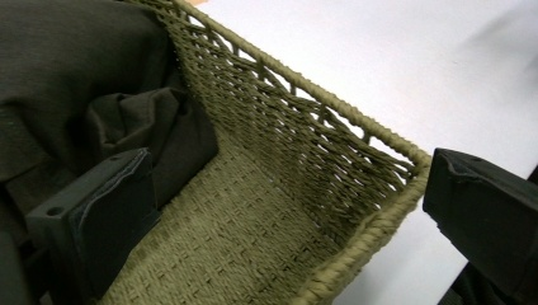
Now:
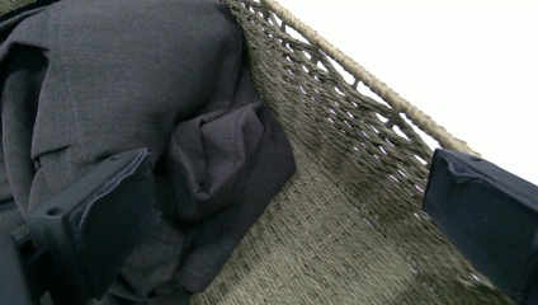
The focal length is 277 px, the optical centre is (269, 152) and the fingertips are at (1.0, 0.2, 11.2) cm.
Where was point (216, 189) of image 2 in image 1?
[123, 142]
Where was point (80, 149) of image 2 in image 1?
out of view
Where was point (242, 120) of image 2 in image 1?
[157, 94]
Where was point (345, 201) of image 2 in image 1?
[261, 174]
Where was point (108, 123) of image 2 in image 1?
[20, 77]
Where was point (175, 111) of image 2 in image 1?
[92, 80]
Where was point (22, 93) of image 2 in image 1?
out of view
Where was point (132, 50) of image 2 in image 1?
[51, 27]
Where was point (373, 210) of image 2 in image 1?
[284, 178]
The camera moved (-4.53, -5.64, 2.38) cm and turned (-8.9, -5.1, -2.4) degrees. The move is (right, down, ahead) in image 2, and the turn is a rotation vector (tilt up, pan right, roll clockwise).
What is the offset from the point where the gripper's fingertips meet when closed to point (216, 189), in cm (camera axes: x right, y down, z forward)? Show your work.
Same point in image 1: (123, 142)
Lens distortion: small
Without the rotation = (123, 142) rotated by (8.9, 5.1, 2.4) degrees = (152, 94)
Parallax in y = 94 − 189 = -95 px
Pixels from centre = 94 − 152 = -58 px
Depth = (focal length × move down − pixels from centre × move ahead) / parallax = (277 × (-5.64) − (-58) × 2.38) / (-95) = (-1562.28 − (-138.04)) / (-95) = -1424.24 / (-95) = 15.0 cm
Right of the camera = (x − centre x) × depth / focal length = (216 − 269) × 15.0 / 277 = -2.9 cm
Down from the camera = (y − centre y) × depth / focal length = (189 − 152) × 15.0 / 277 = 2.0 cm
From the fingertips = (right, down, depth) − fingertips = (-2.9, 2.0, 15.0) − (1.0, 0.2, 11.2) = (-3.9, 1.8, 3.8) cm
Between the fingers? no
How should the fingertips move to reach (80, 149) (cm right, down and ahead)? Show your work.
Same point in image 1: out of view, so can't triangulate
Depth ≈ 12.5 cm
Right of the camera = (x − centre x) × depth / focal length = (80 − 269) × 12.5 / 277 = -8.5 cm
Down from the camera = (y − centre y) × depth / focal length = (149 − 152) × 12.5 / 277 = -0.1 cm
From the fingertips = (right, down, depth) − fingertips = (-8.5, -0.1, 12.5) − (1.0, 0.2, 11.2) = (-9.5, -0.3, 1.3) cm
Between the fingers? no
